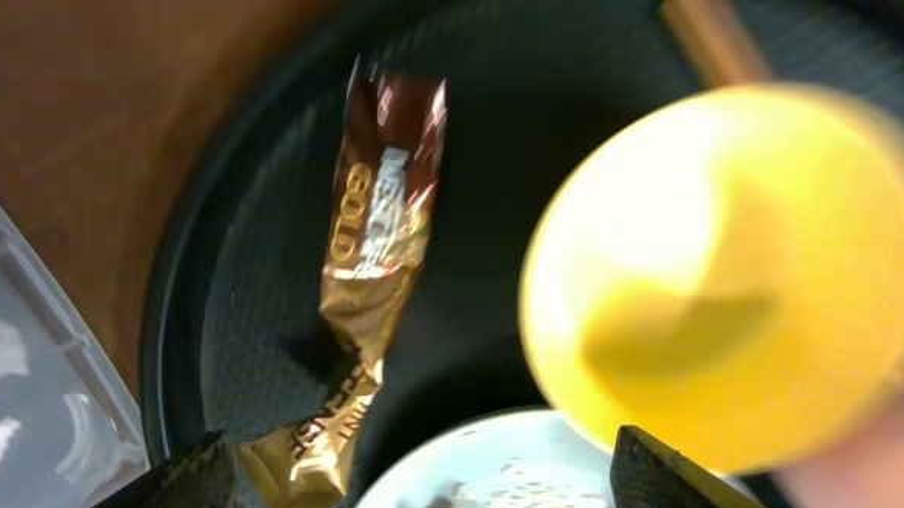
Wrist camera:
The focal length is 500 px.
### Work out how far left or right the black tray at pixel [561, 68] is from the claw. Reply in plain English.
The left-right offset of the black tray with respect to the end effector is 1.9 in to the right.

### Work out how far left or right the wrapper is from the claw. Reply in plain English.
The left-right offset of the wrapper with respect to the end effector is 1.7 in to the left.

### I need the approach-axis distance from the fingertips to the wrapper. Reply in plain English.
Moving straight along its axis, the tool tip reaches the level of the wrapper after 2.2 in.

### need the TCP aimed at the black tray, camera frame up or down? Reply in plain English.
As shown by the wrist cam, the gripper reaches the black tray in aim by moving up.

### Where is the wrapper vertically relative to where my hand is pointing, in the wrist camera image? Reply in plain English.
For the arm to point straight at the wrapper, its up/down shift in the gripper's own frame is 2.3 in down.

